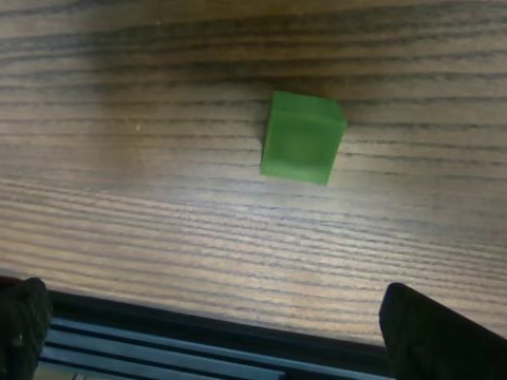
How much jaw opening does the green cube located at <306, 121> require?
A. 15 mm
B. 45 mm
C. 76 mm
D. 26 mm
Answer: D.
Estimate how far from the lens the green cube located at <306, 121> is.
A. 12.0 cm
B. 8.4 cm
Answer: A.
